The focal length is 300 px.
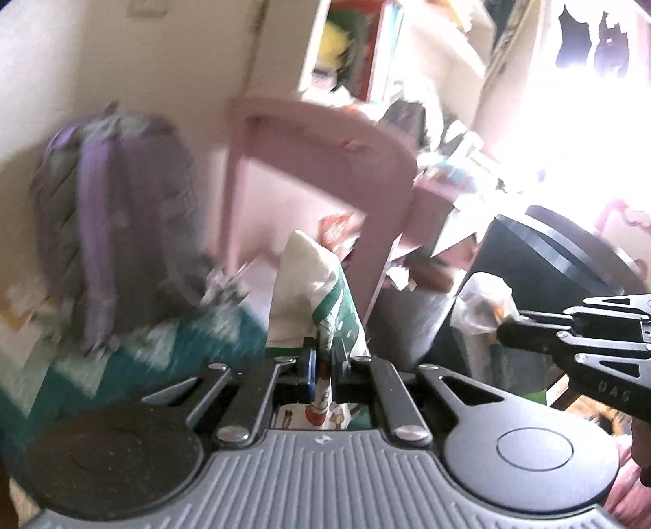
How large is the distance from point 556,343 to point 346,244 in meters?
0.959

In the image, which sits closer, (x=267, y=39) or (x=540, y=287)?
(x=540, y=287)

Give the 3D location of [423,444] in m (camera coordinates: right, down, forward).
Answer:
(0.022, 0.037, 0.055)

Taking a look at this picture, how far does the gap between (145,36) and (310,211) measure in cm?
76.4

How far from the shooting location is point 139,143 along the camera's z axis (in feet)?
1.498

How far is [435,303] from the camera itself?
0.685m

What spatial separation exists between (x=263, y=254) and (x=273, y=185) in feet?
0.747

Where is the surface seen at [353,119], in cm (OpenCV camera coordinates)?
(4.9, -23.4, 43.6)

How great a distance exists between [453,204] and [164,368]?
532 mm

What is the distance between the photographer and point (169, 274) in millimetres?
502

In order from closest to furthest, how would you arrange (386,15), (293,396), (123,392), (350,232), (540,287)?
(293,396) → (540,287) → (123,392) → (386,15) → (350,232)

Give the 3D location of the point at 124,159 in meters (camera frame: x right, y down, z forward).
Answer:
(-0.357, -0.198, 0.440)

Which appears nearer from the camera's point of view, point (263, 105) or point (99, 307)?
point (99, 307)

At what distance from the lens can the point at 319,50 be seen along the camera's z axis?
54.1 centimetres

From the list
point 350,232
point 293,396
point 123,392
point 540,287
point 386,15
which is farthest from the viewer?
point 350,232

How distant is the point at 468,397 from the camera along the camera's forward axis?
0.071 metres

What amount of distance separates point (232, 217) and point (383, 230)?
44.3cm

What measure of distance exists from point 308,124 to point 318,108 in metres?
0.036

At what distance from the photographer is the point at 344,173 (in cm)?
49.7

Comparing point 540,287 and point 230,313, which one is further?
point 230,313

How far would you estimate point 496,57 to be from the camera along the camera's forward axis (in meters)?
1.015

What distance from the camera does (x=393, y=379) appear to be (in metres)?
0.081

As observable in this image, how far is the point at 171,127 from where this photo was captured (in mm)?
509
